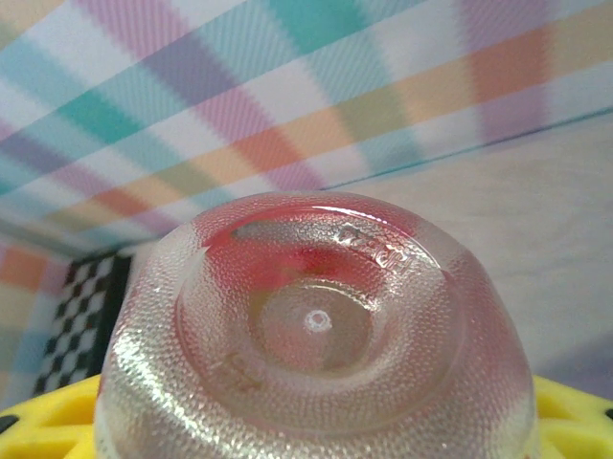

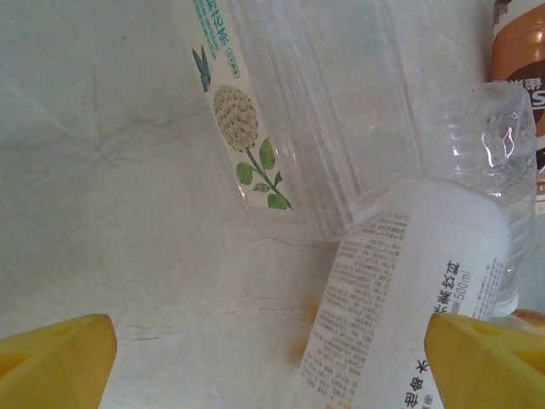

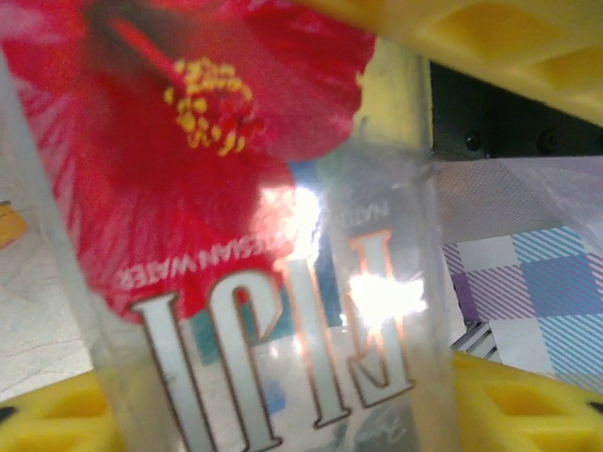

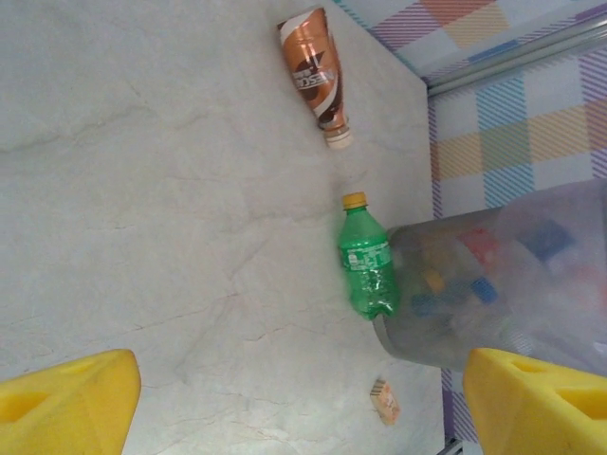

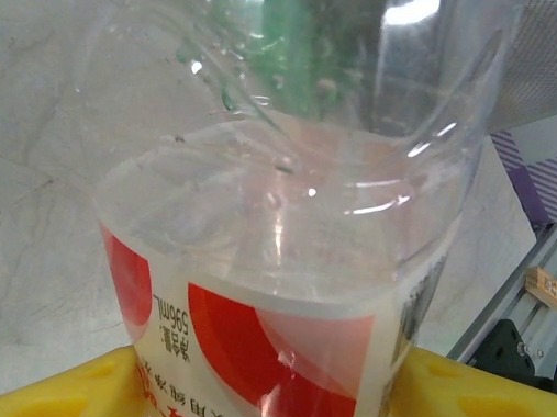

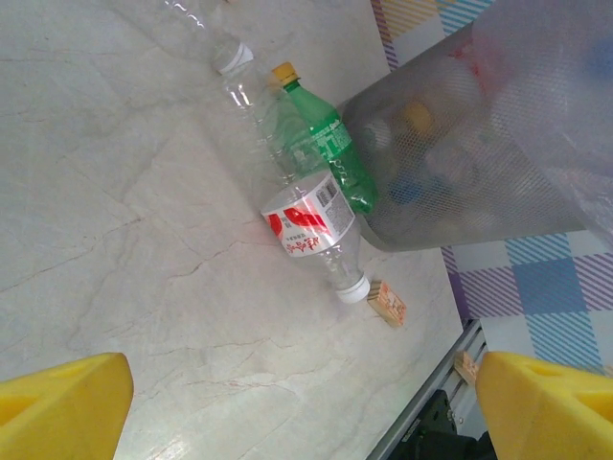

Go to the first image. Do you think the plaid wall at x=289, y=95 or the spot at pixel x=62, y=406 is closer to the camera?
spot at pixel x=62, y=406

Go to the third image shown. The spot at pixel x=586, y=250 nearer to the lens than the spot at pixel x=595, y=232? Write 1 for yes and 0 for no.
0

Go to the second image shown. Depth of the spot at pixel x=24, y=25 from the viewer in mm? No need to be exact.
99

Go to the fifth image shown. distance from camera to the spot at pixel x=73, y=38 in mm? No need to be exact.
270

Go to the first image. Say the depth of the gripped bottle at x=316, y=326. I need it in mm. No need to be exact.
77

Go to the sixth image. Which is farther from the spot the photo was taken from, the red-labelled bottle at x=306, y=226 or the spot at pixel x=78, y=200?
red-labelled bottle at x=306, y=226

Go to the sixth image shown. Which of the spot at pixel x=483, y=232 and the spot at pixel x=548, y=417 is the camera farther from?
spot at pixel x=483, y=232

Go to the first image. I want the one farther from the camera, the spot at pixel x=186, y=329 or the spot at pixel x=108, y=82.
spot at pixel x=108, y=82

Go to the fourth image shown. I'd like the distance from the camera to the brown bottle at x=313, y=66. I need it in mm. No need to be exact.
420

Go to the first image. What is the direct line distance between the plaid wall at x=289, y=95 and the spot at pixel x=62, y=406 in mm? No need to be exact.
482

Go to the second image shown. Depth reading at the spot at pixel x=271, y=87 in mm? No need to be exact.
93

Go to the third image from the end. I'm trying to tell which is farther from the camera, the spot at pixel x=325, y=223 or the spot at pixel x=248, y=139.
spot at pixel x=325, y=223

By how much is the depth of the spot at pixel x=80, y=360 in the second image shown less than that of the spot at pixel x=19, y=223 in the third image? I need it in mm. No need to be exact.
131

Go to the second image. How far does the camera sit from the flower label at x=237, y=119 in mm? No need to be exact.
105

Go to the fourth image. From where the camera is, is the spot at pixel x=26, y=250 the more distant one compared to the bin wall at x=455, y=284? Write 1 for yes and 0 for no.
0

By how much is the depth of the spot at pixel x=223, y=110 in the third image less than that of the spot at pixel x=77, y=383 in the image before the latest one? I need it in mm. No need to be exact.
29

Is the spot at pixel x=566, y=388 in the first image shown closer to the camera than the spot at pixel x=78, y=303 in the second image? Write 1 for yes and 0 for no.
1

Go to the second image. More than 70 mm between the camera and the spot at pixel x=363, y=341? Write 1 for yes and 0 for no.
1

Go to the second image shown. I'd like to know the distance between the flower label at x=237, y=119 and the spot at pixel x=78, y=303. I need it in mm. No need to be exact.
81

